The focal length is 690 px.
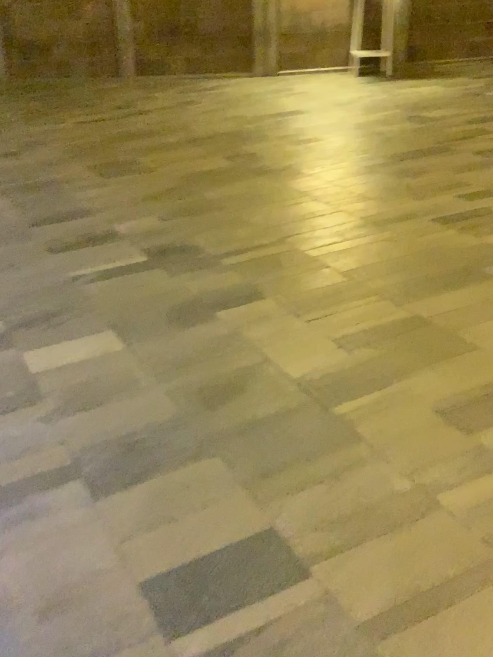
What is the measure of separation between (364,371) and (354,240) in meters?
1.41

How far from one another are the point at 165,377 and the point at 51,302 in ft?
3.06

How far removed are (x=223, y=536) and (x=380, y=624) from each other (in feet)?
1.56

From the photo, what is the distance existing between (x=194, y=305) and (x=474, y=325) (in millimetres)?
1242

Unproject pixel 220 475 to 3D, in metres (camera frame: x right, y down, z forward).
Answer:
(-0.08, 0.45, 2.14)

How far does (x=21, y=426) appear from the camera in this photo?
93.8 inches

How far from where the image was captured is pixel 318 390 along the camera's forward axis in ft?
8.44

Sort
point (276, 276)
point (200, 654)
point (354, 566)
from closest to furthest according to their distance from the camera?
point (200, 654)
point (354, 566)
point (276, 276)

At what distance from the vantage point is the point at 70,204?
4698 millimetres

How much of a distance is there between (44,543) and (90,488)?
9.4 inches

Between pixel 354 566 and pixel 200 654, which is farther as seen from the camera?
pixel 354 566

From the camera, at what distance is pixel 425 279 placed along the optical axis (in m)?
3.41

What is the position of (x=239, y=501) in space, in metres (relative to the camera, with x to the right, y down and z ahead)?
(-0.02, 0.50, 2.03)

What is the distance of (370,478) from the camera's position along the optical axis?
82.9 inches

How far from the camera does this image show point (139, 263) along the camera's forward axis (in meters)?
3.70

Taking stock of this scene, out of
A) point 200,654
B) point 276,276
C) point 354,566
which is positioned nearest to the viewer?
point 200,654

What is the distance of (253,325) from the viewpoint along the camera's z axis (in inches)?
120

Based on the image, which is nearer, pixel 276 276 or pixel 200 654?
pixel 200 654

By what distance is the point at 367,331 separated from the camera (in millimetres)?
2957

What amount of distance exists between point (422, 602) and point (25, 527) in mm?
1085

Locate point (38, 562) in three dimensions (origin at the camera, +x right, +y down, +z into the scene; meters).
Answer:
(-0.55, 0.62, 1.83)

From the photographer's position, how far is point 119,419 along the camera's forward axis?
242cm
